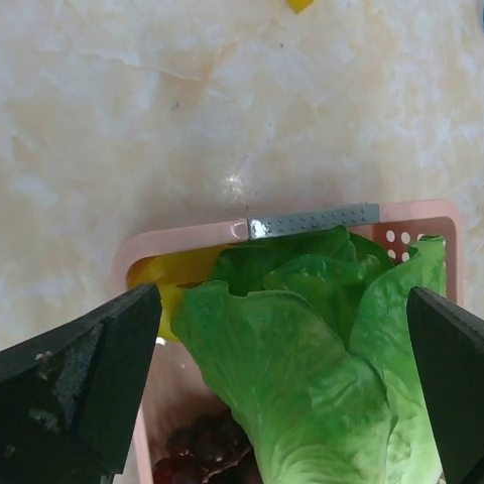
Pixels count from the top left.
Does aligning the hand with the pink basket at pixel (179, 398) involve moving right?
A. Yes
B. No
B. No
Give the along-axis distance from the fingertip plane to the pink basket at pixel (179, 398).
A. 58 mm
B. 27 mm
B. 27 mm
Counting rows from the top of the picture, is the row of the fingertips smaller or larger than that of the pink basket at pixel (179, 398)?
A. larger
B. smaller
B. smaller
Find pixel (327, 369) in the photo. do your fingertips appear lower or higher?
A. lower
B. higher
B. higher
